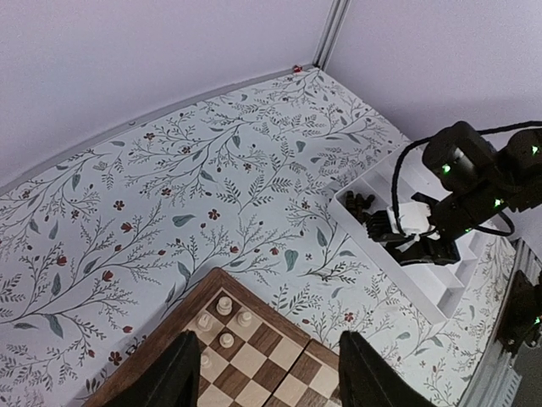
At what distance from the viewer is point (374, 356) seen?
2.88 inches

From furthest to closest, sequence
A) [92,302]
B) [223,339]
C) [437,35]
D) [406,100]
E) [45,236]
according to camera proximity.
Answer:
[406,100], [437,35], [45,236], [92,302], [223,339]

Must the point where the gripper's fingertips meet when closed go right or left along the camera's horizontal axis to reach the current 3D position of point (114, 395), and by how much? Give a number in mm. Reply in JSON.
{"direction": "left", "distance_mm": 163}

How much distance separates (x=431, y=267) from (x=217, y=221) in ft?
1.167

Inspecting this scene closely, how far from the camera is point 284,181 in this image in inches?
18.48

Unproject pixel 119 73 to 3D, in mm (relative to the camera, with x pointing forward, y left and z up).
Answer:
(407, 248, 210)

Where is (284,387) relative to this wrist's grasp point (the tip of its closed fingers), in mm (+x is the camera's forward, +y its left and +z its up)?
(176, -17, -154)

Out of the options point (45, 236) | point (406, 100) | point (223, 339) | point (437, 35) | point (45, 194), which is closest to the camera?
point (223, 339)

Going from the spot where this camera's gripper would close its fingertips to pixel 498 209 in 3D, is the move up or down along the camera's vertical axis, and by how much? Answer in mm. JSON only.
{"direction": "up", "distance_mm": 41}

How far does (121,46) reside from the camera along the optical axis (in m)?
0.373

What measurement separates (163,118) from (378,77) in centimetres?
53.6

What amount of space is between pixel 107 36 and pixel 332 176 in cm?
44.0

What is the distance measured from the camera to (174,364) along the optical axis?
7.2 cm

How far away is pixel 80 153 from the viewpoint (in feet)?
1.369

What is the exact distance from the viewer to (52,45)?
286 millimetres

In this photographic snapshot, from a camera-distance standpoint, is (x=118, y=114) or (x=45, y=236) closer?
(x=45, y=236)

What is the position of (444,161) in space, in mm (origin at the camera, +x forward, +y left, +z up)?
(267, -187, 40)

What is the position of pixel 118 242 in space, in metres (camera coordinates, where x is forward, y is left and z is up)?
(0.351, 0.203, -0.059)

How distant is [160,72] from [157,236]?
0.299 metres

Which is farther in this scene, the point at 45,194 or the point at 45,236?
the point at 45,194

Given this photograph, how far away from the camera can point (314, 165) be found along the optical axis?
0.504 meters

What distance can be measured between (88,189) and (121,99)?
6.90 inches

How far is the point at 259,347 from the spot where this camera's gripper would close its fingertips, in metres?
0.229

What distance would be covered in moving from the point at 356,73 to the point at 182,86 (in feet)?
1.520

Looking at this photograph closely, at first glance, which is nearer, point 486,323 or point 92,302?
point 92,302

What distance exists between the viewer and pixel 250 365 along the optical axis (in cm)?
28.0

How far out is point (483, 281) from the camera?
17.15 inches
